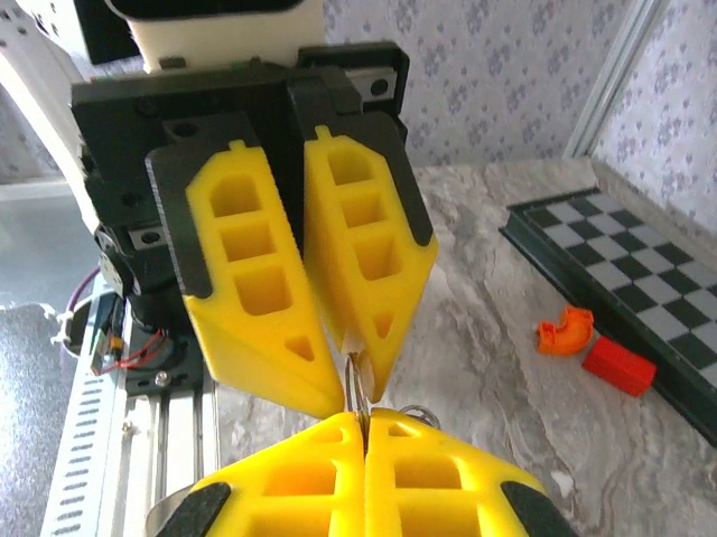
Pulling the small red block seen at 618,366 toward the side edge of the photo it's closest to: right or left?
Right.
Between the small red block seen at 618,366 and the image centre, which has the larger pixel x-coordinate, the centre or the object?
The object.
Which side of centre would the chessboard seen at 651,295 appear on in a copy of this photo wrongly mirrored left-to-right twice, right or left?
Right.
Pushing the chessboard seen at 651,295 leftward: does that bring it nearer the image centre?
Yes.
